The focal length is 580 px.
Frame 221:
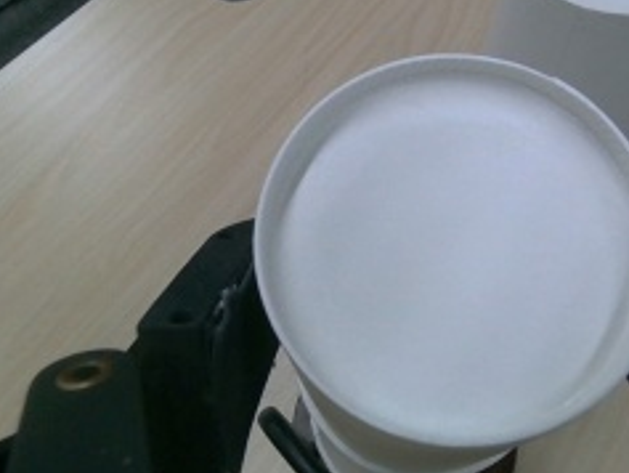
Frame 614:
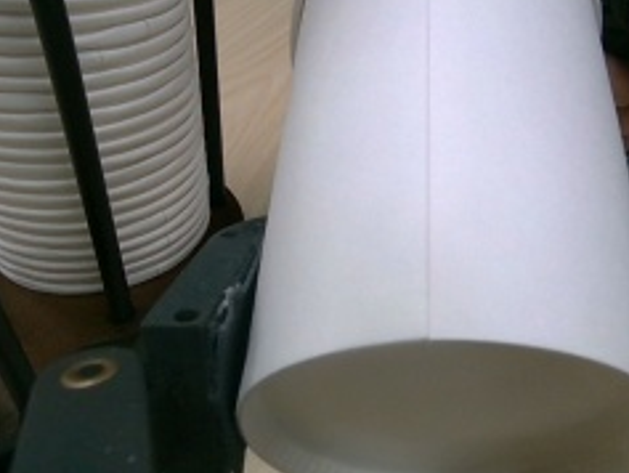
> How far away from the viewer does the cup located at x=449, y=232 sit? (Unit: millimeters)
The cup located at x=449, y=232 sits about 61 millimetres away.
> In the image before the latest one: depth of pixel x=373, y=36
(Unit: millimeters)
It's about 413 millimetres away.
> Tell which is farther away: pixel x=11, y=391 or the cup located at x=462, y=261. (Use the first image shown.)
Pixel x=11, y=391 is the farther one.
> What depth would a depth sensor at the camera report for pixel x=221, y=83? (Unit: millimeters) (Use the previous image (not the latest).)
408 millimetres from the camera.
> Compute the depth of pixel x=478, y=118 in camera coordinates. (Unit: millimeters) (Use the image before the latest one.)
It's roughly 80 millimetres from the lens.
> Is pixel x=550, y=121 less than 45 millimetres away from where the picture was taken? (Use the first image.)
no
